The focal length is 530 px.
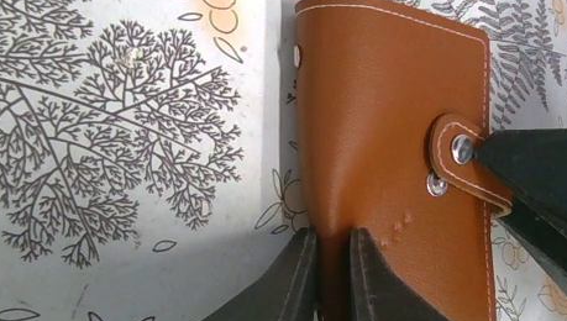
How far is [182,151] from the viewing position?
0.445 feet

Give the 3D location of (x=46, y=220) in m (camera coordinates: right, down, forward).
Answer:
(-0.050, 0.013, 0.118)

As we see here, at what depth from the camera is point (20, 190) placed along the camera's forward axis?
0.380ft

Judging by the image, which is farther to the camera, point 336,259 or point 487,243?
point 487,243

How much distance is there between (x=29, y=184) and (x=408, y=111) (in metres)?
0.100

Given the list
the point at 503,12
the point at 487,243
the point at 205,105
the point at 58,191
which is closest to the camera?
the point at 58,191

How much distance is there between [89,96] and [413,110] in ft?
0.289

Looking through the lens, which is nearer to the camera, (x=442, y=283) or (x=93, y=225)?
(x=93, y=225)

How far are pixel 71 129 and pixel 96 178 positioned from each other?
0.040 ft

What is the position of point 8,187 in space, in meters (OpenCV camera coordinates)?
(-0.056, 0.006, 0.115)

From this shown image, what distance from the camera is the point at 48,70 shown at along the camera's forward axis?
121 mm

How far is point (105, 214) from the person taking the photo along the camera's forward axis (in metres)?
0.125

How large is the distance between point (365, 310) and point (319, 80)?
0.074m

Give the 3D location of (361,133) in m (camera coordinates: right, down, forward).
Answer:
(0.022, -0.007, 0.146)

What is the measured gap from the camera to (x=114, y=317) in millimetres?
124

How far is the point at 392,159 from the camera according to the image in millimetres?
152

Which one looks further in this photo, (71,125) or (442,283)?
(442,283)

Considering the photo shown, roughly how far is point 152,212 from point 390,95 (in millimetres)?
73

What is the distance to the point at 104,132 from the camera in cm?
12.6

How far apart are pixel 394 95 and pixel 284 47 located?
35 mm

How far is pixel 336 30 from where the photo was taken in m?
0.145

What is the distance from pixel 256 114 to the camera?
148 mm

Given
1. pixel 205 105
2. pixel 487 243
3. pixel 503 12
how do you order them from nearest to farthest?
pixel 205 105, pixel 487 243, pixel 503 12
